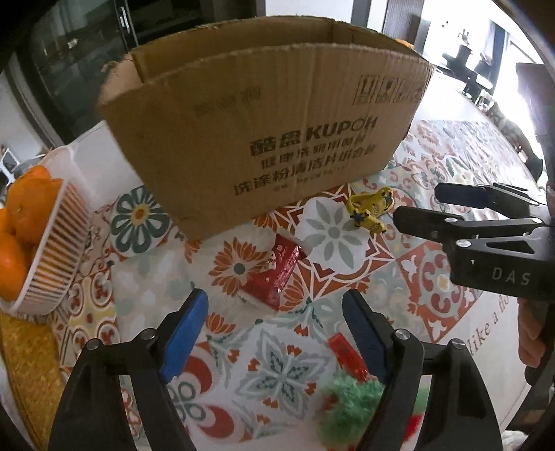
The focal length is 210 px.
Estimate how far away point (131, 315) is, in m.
0.161
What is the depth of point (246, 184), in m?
0.149
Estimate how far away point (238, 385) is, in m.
0.141
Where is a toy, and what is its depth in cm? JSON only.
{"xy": [367, 207], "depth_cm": 18.9}
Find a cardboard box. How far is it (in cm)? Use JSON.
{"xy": [236, 119], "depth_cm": 9.7}
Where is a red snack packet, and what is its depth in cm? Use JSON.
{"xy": [264, 285], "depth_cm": 15.7}
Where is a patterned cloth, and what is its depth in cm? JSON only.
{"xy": [255, 373], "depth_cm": 14.5}
